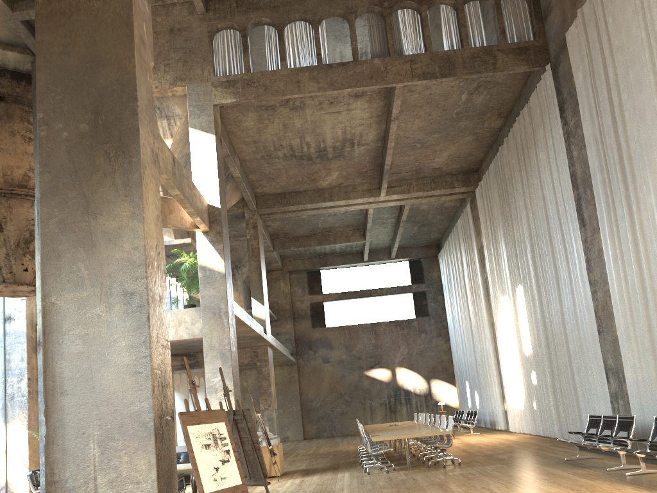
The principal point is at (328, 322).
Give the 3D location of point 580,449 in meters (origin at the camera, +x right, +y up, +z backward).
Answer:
(4.80, -2.40, -10.72)

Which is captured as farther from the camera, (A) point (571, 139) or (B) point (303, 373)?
(B) point (303, 373)

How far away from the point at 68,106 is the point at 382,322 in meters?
24.1

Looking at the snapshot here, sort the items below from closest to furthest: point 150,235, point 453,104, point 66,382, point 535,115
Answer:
point 66,382
point 150,235
point 535,115
point 453,104

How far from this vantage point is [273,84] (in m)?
13.4

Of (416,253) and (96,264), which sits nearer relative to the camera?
(96,264)

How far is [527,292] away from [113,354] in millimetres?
13059

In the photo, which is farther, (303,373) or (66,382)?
(303,373)

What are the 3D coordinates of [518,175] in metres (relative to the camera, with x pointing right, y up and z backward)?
(5.28, 4.10, -15.70)

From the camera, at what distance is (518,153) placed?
15.5 metres

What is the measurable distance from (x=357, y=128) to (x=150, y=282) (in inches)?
477

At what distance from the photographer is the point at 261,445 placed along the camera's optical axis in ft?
149

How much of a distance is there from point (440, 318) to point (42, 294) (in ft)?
82.4

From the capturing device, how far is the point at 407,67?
13.3 m

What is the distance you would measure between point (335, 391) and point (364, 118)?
1603 centimetres

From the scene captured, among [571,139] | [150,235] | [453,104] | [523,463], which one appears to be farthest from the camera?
[453,104]

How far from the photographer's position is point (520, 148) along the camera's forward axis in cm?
1534

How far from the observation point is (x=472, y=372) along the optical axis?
78.1 ft

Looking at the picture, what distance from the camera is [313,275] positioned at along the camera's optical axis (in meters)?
29.9

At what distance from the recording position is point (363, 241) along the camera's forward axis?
25.9 metres

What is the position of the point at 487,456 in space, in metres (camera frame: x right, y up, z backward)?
(3.63, -3.05, -12.84)

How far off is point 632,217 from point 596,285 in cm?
228

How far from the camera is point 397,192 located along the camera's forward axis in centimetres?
2047
